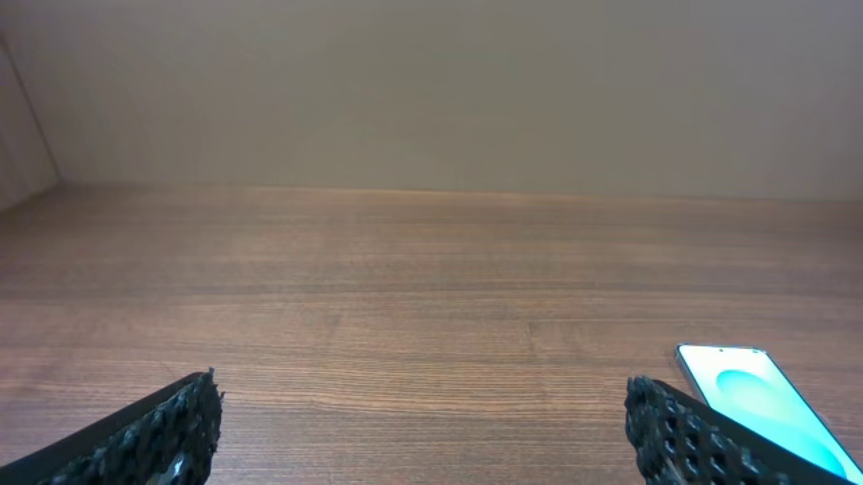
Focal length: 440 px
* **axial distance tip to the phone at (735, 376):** 175 millimeters
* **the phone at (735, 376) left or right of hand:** Right
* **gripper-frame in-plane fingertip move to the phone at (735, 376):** 225 millimeters to the right / 158 millimeters down
